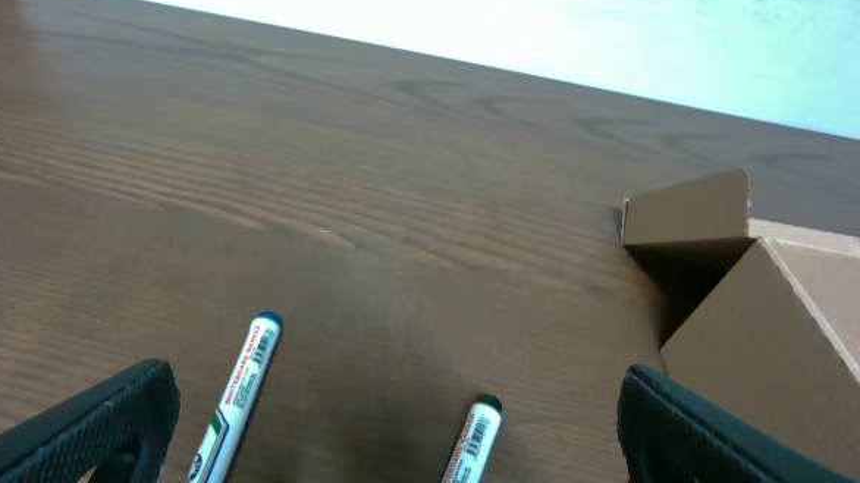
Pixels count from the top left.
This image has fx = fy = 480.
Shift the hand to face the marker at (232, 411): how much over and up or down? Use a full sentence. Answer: To aim the arm at the marker at (232, 411), jog it 2.9 in to the left and 4.0 in down.
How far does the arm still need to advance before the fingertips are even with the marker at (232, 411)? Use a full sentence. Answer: The axial distance from the jaws to the marker at (232, 411) is 3.3 in.
